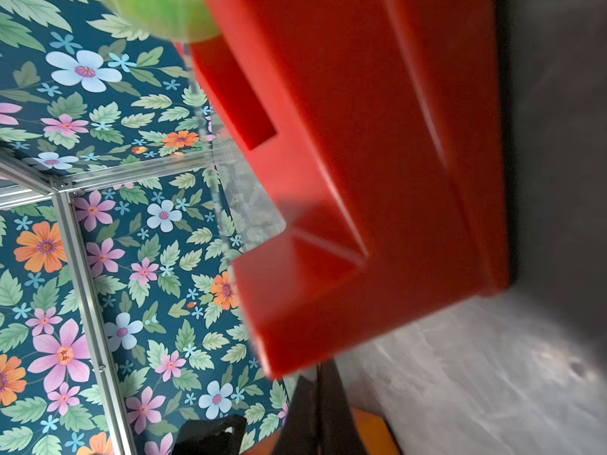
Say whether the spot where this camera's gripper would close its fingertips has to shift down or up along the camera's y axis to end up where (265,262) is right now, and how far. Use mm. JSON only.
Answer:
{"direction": "up", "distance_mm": 40}

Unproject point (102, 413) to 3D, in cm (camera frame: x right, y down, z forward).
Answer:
(-50.7, 43.9, 67.5)

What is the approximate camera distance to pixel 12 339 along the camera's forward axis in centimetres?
64.6

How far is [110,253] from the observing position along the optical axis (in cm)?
73.3

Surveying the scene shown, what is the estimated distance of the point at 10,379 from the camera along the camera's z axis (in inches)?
24.99

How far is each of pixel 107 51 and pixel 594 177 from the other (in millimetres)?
564

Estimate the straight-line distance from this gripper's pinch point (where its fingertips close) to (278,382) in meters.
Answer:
0.83

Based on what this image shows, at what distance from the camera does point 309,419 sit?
0.07 meters

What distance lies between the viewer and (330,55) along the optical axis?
0.136 feet

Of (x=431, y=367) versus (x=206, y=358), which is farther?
(x=206, y=358)

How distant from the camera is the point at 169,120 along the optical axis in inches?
23.78

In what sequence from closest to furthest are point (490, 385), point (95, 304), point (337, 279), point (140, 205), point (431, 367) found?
point (337, 279), point (490, 385), point (431, 367), point (95, 304), point (140, 205)

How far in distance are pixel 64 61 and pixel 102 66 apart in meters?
0.04

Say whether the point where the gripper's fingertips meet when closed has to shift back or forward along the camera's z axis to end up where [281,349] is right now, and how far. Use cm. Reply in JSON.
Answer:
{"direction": "back", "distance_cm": 4.7}

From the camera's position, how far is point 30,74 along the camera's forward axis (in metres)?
0.40

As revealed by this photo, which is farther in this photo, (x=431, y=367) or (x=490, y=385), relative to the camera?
(x=431, y=367)

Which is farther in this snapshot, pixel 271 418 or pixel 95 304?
pixel 95 304

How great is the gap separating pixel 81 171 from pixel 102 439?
2.098 feet

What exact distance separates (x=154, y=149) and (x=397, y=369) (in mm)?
776

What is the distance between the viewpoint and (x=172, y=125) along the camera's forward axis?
2.045ft

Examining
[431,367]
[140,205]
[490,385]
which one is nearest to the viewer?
[490,385]

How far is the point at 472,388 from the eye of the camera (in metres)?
0.09

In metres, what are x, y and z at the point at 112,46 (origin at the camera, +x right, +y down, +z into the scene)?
(-0.294, -0.260, 0.398)

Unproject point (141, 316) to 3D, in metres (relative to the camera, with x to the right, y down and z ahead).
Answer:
(-0.451, 0.230, 0.736)

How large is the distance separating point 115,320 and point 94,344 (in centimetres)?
6.3

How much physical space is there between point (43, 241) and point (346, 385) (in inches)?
33.75

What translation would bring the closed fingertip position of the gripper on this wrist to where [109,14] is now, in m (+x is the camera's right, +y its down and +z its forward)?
(-0.270, -0.320, 0.257)
